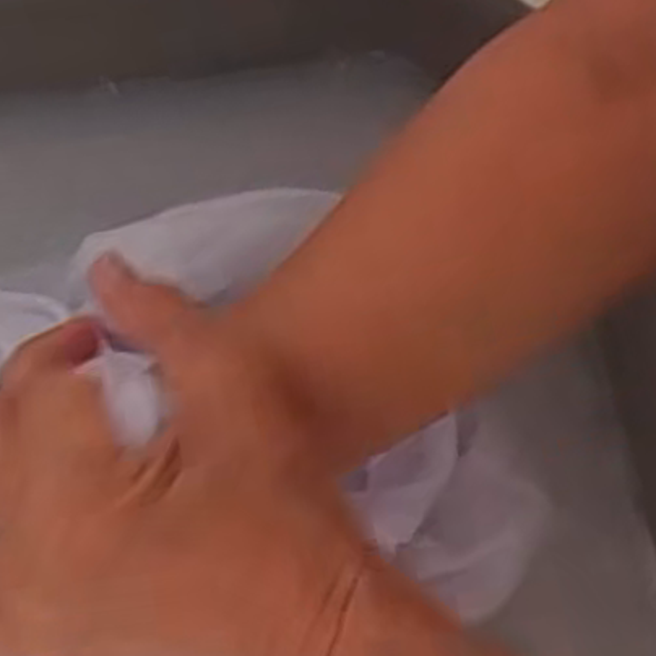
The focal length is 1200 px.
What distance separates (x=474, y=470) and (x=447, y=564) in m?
0.03

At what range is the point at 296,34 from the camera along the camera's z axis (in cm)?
45.1

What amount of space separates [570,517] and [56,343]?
189 mm

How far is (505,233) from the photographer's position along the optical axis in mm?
333

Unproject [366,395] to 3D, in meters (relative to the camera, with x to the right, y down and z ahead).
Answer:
(0.010, 0.019, 0.348)

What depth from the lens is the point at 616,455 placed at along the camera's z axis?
42.4cm

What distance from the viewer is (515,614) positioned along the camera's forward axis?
413mm

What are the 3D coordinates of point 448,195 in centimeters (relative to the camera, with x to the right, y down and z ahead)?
(3.3, -3.7, 33.6)

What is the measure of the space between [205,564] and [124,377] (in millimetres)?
55

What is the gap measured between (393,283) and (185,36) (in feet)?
0.54

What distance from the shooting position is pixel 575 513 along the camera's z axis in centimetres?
42.1

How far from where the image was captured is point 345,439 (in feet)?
1.16

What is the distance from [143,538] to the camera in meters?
0.29

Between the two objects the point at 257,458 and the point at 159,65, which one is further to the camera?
the point at 159,65

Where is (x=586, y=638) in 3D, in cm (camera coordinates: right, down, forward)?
(8.3, 9.9, 41.0)

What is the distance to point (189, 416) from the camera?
0.30m

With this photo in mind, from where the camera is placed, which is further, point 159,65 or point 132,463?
point 159,65

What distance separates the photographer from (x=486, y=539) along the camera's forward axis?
1.375 feet

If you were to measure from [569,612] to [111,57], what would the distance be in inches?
10.19
